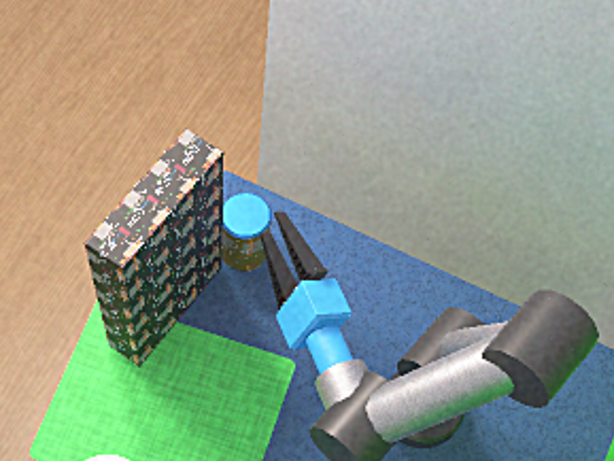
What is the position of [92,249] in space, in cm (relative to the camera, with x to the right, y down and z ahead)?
(-24.8, 2.2, 122.7)

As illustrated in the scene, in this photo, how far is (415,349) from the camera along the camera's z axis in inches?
50.98

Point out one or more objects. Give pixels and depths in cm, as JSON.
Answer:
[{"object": "can", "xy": [245, 230], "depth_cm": 148.1}, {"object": "box", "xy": [160, 247], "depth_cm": 128.8}]

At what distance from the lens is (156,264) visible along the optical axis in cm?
130.8

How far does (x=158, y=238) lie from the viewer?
126.5cm

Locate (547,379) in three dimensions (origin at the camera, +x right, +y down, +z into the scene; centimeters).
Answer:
(24.7, 15.3, 109.9)

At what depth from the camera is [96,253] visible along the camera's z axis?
122.9 centimetres

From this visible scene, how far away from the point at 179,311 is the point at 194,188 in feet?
0.935

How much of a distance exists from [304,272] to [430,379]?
235mm

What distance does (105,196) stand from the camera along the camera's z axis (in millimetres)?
2646

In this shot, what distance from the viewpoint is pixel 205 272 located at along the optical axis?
1512 mm

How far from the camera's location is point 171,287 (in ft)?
4.632

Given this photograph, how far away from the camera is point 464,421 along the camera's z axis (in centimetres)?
148.9

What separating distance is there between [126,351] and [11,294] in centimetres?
112.6

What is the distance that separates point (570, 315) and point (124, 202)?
0.522m
